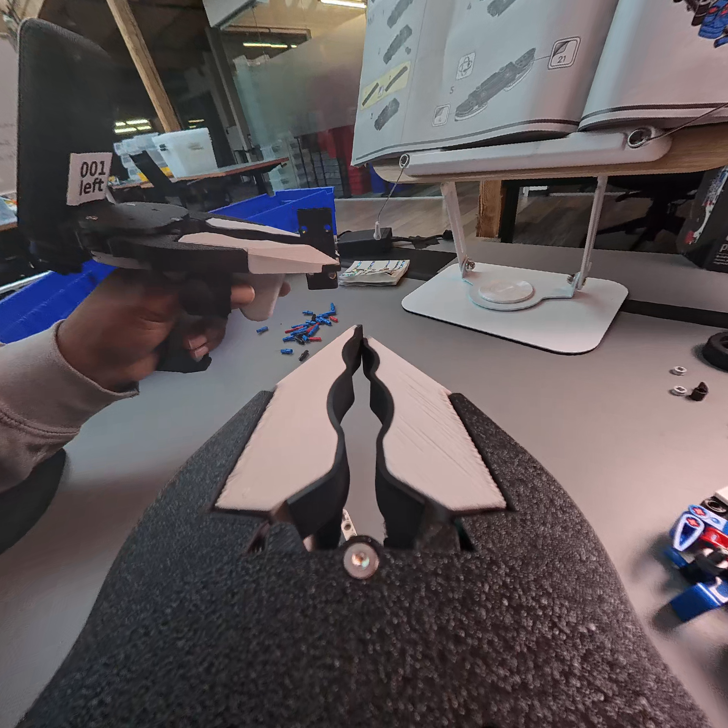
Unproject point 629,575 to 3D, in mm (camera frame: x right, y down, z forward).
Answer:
(135, 107, 155)

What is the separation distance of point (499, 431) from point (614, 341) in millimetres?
295

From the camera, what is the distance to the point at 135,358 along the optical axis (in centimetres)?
21.8

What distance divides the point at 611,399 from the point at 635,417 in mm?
21

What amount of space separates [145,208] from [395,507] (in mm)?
258

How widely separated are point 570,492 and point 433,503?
0.18 m

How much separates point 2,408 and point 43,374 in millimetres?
32

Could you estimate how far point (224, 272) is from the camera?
0.20 m

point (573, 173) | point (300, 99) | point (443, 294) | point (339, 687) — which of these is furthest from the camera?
point (300, 99)

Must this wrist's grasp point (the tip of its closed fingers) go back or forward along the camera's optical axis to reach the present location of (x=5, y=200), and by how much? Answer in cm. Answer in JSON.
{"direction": "forward", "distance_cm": 181.3}

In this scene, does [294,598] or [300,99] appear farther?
[300,99]

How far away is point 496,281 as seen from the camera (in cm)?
40.2

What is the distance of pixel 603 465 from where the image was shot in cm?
20.0

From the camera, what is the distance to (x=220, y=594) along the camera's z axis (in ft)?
0.16

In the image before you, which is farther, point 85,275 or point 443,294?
point 85,275

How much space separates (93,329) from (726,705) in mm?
361

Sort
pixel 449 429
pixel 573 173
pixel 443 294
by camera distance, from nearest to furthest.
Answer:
pixel 449 429 < pixel 573 173 < pixel 443 294

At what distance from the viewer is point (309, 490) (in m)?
0.07

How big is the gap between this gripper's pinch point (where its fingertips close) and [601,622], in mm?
124

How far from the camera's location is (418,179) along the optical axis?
1.090 feet

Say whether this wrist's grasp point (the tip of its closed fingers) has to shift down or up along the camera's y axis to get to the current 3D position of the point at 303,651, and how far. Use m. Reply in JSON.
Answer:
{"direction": "down", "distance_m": 0.054}

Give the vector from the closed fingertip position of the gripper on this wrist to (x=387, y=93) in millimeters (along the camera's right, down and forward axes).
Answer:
(25, -271, 170)

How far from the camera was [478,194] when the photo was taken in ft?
12.22

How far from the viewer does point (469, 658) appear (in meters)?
0.04

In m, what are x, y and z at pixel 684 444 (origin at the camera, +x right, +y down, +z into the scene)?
(0.213, 0.053, 0.203)

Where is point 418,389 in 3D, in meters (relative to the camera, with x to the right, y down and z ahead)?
(0.017, 0.008, 0.097)

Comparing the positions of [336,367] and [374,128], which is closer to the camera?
[336,367]
